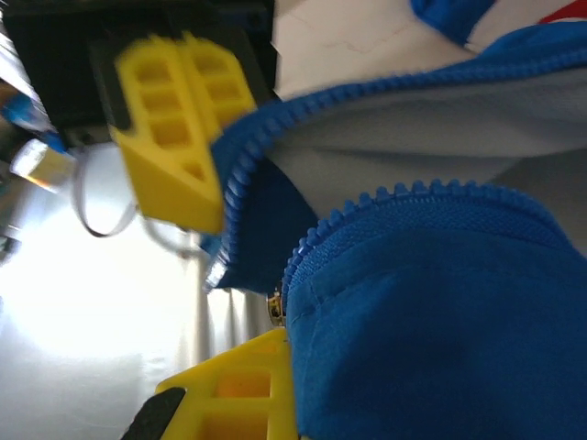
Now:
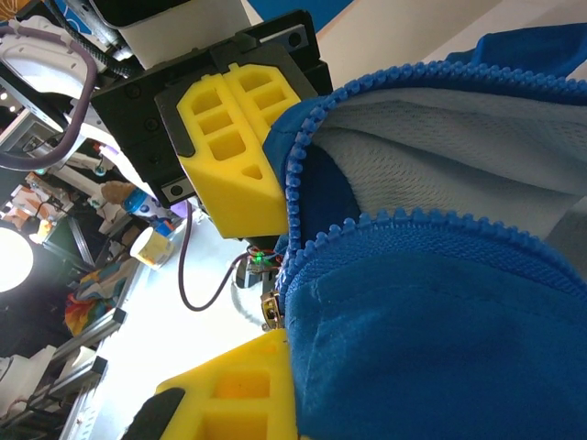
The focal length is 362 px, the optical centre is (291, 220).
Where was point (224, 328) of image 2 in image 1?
[135, 257]
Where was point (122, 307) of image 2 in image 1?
[14, 235]
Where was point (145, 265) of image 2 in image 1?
[39, 188]
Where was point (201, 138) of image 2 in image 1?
moved
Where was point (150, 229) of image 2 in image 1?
[41, 145]
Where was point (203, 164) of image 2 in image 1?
moved
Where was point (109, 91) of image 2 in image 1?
moved
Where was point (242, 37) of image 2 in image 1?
moved
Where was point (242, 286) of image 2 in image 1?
hidden
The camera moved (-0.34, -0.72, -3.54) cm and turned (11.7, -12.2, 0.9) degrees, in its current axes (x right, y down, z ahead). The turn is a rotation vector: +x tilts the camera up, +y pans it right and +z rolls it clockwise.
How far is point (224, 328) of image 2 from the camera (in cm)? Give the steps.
In image 1: (135, 257)
Lens distortion: small
Without the rotation = (135, 257) rotated by (-11.7, 12.2, -0.9) degrees = (217, 331)
Parallax in x = 217 - 224 = -7 px, too small to triangulate
Estimated depth ≈ 51.3 cm
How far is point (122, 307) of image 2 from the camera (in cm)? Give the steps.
In image 1: (14, 235)
Lens distortion: small
Without the rotation = (14, 235) rotated by (-11.7, 12.2, -0.9) degrees = (116, 308)
Parallax in x = 116 - 122 = -6 px, too small to triangulate
Estimated depth ≈ 85.2 cm
